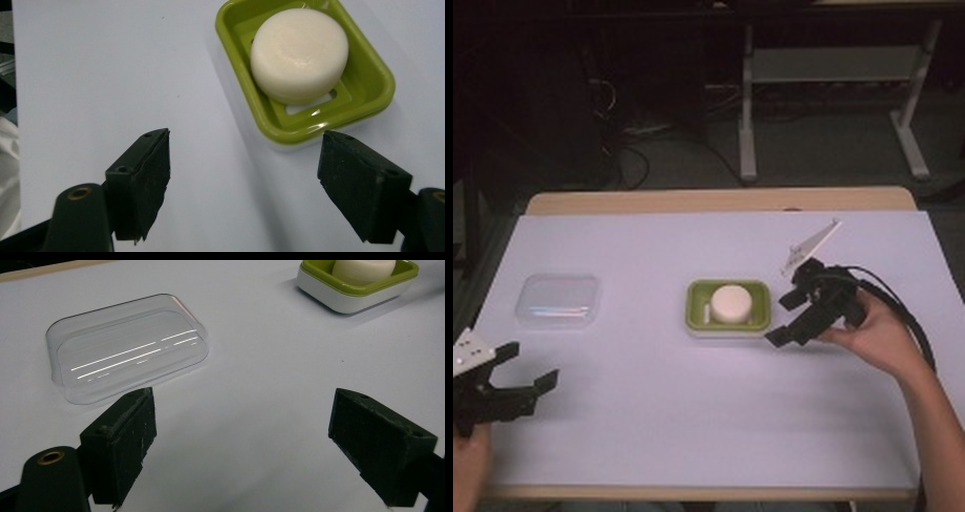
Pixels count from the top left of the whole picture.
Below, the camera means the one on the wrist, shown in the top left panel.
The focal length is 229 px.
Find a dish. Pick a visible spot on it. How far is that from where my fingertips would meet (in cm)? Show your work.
Where the fingertips would meet: pixel (240, 139), depth ≈ 11.2 cm
Dish: pixel (385, 83), depth ≈ 14.6 cm
Ahead = object depth - fingertip depth = 14.6 - 11.2 = 3.4 cm
Right of the fingertips ≈ 9.7 cm
Down from the fingertips ≈ -3.4 cm
Distance = √(ahead² + right² + down²) = √(3.4² + 9.7² + (-3.4)²) = 10.8 cm
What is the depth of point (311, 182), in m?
0.165
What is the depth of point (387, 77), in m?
0.146
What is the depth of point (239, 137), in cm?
18.3
